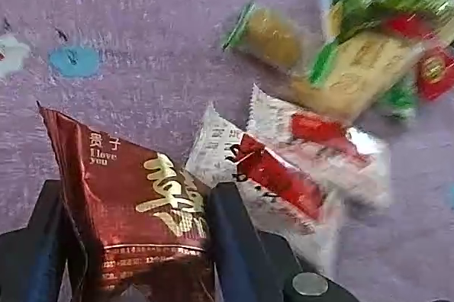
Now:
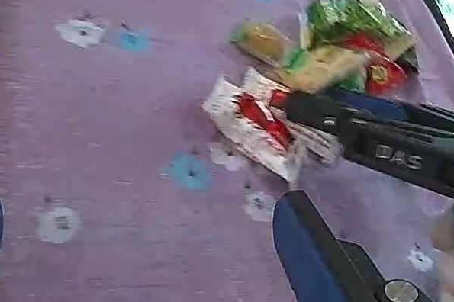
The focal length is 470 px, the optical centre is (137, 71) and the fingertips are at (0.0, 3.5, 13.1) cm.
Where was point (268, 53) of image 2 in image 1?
[282, 59]
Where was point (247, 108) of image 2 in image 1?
[253, 164]
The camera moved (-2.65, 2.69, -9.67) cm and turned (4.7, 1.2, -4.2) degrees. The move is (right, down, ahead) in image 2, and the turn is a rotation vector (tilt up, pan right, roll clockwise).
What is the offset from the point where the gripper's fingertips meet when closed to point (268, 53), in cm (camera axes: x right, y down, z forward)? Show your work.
Same point in image 1: (282, 59)
Lens distortion: small
Without the rotation = (282, 59) rotated by (-4.7, -1.2, 4.2) degrees = (271, 108)
Shift in y = 108 - 53 = 55 px
Pixels from centre = 108 - 71 = 37 px
Depth = (focal length · move down - pixels from centre · move ahead) / shift = (470 · 2.69 - 37 · (-9.67)) / 55 = (1264.3 - (-357.79)) / 55 = 1622.09 / 55 = 29.5 cm
Right of the camera ≈ 8.5 cm
Down from the camera ≈ -1.1 cm
From the fingertips = (right, down, depth) - fingertips = (8.5, -1.1, 29.5) - (0.0, 3.5, 13.1) = (8.5, -4.6, 16.4) cm
If I closed now, would that point be between the fingertips? no
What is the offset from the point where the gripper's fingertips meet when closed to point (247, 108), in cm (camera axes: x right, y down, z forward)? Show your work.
Same point in image 1: (253, 164)
Lens distortion: small
Without the rotation = (253, 164) rotated by (-4.7, -1.2, 4.2) degrees = (236, 212)
Shift in y = 212 - 108 = 104 px
Pixels from centre = 212 - 71 = 141 px
Depth = (focal length · move down - pixels from centre · move ahead) / shift = (470 · 2.69 - 141 · (-9.67)) / 104 = (1264.3 - (-1363.47)) / 104 = 2627.77 / 104 = 25.3 cm
Right of the camera = (x - centre x) · depth / focal length = (247 - 137) · 25.3 / 470 = 5.9 cm
Down from the camera = (y - centre y) · depth / focal length = (108 - 71) · 25.3 / 470 = 2.0 cm
From the fingertips = (right, down, depth) - fingertips = (5.9, 2.0, 25.3) - (0.0, 3.5, 13.1) = (5.9, -1.5, 12.2) cm
If I closed now, would that point be between the fingertips? no
